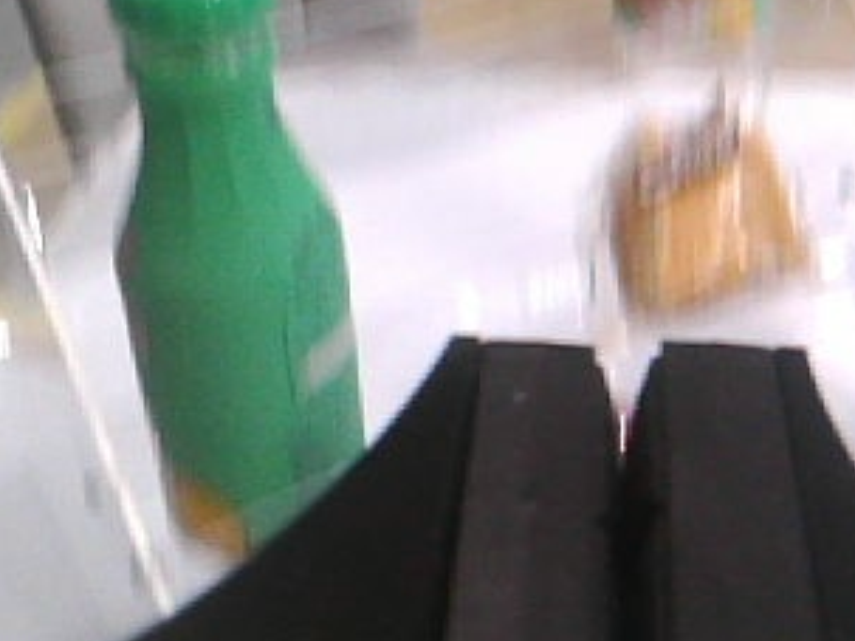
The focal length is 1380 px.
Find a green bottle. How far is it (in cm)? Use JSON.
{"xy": [235, 286], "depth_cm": 39.1}
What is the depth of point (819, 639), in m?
0.079
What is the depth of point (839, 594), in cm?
8.4
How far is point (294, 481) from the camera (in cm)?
42.8
